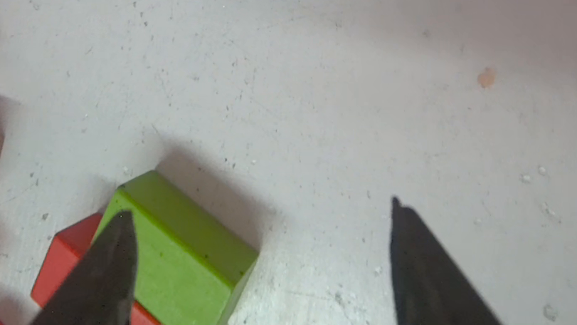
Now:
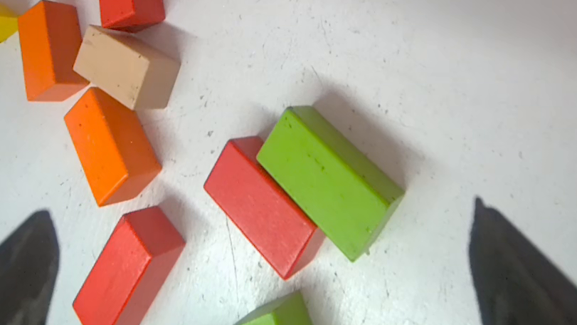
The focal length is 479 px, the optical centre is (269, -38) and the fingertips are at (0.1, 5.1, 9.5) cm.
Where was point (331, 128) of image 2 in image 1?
[176, 194]
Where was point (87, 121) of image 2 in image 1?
out of view
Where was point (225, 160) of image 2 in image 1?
[53, 257]
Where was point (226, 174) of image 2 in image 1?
[55, 276]
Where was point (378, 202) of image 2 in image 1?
[222, 285]
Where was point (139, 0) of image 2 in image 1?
out of view
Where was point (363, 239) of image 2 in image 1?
out of view
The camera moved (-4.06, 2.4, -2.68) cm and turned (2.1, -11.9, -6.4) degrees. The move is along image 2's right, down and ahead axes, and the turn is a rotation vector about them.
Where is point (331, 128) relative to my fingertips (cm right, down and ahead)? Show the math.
Same point in image 1: (176, 194)
Lens distortion: small
Corrected for the turn = (176, 194) rotated by (-2.1, 11.9, 6.4) degrees = (250, 204)
Parallax in x = 250 - 331 = -81 px
Pixels from centre = 250 - 269 = -19 px
Depth = (focal length * move right - pixels from centre * move ahead) / parallax = (479 * (-4.06) - (-19) * (-2.68)) / (-81) = (-1944.74 - 50.92) / (-81) = -1995.66 / (-81) = 24.6 cm
Right of the camera ~ 3.2 cm
Down from the camera ~ 7.9 cm
From the fingertips = (right, down, depth) - fingertips = (3.2, 7.9, 24.6) - (0.1, 5.1, 9.5) = (3.1, 2.8, 15.1) cm
If I closed now, would that point be between the fingertips? no
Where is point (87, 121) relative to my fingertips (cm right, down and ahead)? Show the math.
Same point in image 1: out of view, so can't triangulate
Depth by eye ~ 29.5 cm
Right of the camera ~ -11.2 cm
Down from the camera ~ 9.1 cm
From the fingertips = (right, down, depth) - fingertips = (-11.2, 9.1, 29.5) - (0.1, 5.1, 9.5) = (-11.3, 4.0, 20.0) cm
If I closed now, would that point be between the fingertips? no
